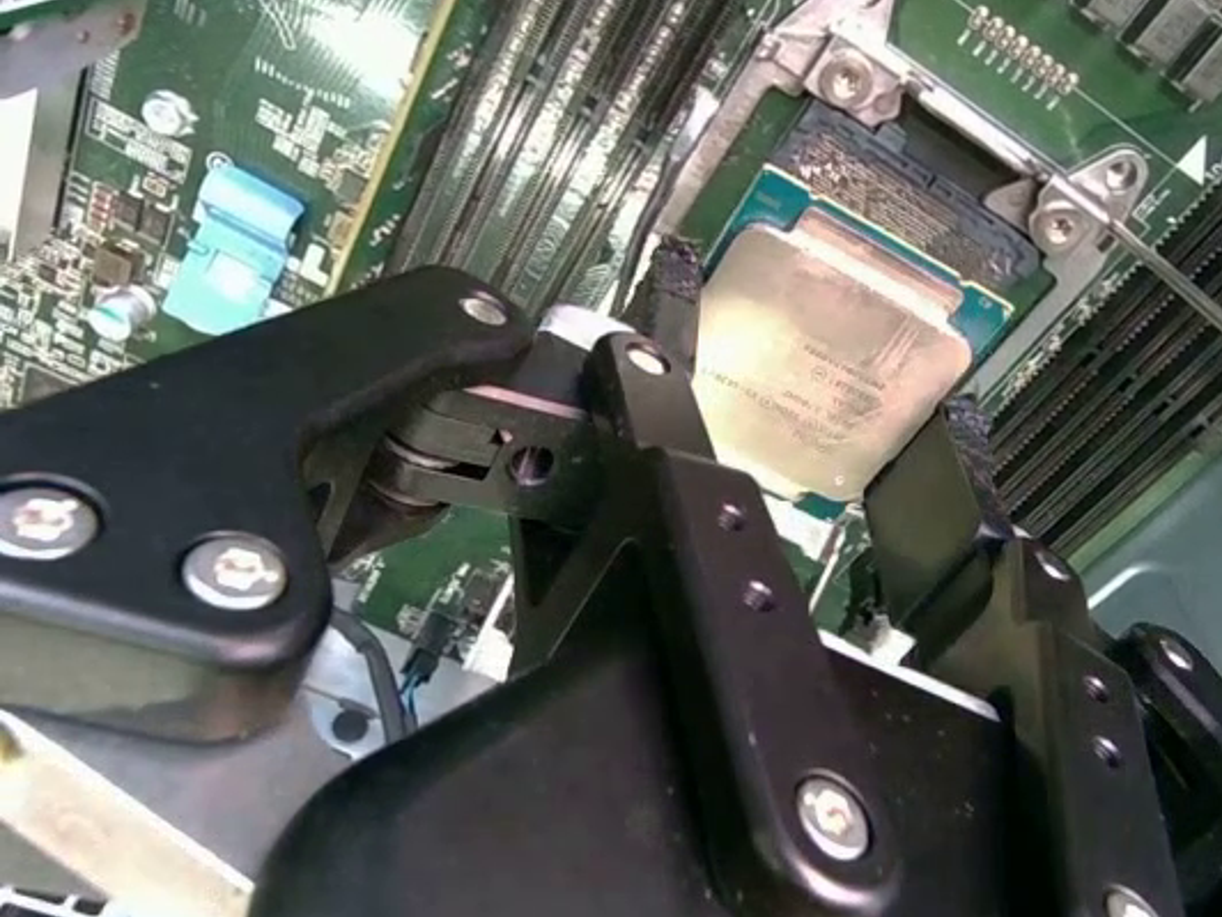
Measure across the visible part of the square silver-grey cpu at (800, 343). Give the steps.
Actual span ≈ 4.3 cm
Edges: (703, 287), (927, 418)
Span in pixels = sqrt((927 - 703)^2 + (418 - 287)^2) = 259 px
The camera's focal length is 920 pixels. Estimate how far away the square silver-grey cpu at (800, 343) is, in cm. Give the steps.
Distance = focal length * actual span / span in pixels = 920 * 4.3 / 259 = 15.3 cm
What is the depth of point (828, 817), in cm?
6.1
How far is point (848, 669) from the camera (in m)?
0.09
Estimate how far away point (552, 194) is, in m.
0.17
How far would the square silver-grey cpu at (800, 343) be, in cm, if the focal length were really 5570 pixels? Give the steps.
Distance = focal length * actual span / span in pixels = 5570 * 4.3 / 259 = 92.5 cm
